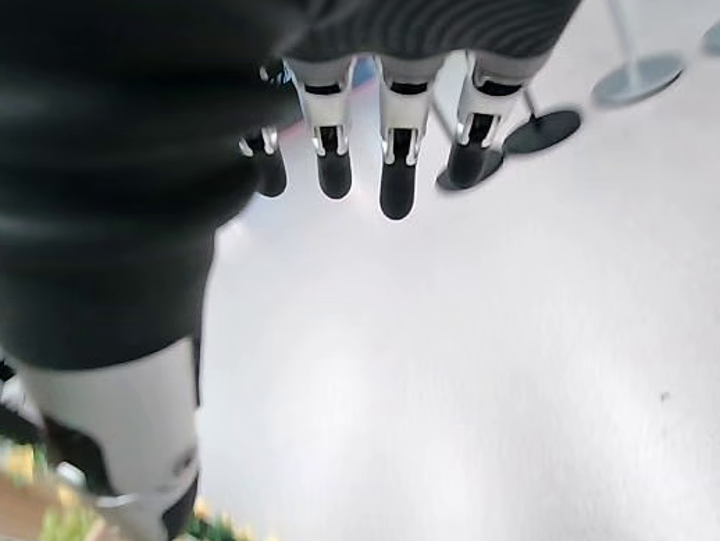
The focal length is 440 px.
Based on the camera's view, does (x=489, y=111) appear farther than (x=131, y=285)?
Yes

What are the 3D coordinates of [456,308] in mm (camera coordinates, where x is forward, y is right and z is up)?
(1023, 223, -88)

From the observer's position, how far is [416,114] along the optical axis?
0.147 m

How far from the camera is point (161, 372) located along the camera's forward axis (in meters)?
0.061

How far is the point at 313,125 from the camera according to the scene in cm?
15.5

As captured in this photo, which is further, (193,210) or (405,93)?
(405,93)

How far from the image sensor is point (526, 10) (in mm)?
81

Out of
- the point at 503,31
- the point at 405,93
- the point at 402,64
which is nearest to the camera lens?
the point at 503,31

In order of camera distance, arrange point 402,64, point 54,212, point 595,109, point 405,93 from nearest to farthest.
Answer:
point 54,212, point 402,64, point 405,93, point 595,109

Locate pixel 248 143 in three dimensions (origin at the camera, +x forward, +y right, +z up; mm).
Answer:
(163, -41, 46)

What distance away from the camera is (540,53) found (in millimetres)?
95

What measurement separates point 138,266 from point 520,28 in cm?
7.9

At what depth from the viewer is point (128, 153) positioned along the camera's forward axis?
0.049 meters

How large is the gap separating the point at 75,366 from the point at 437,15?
79 millimetres

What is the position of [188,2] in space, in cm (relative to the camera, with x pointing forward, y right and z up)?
(4.6, -1.8, 2.8)

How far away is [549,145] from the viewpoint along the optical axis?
4.331ft

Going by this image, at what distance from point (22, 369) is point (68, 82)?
38 mm

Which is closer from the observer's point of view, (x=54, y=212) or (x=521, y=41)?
(x=54, y=212)

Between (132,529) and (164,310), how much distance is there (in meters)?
0.042

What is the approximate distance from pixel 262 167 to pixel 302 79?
6.2 cm

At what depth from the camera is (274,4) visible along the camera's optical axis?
0.054m

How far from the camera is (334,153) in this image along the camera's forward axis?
172mm
